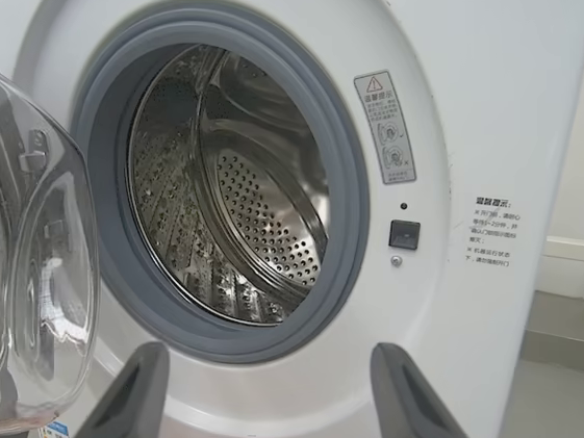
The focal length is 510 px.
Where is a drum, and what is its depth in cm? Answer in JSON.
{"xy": [233, 204], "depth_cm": 83.3}
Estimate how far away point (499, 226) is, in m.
0.342
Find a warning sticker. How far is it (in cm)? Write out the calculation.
Location: (385, 127)
Edge pixels: (371, 73), (403, 182)
Size in pixels = √((403 − 371)² + (182 − 73)²) = 114 px
Actual size ≈ 8.2 cm
Depth = focal length × actual size ÷ size in pixels = 510 × 8.2 ÷ 114 = 36.7 cm
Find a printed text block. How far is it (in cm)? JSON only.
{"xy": [492, 217], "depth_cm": 34.2}
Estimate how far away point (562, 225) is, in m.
1.068
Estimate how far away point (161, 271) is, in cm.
62.6
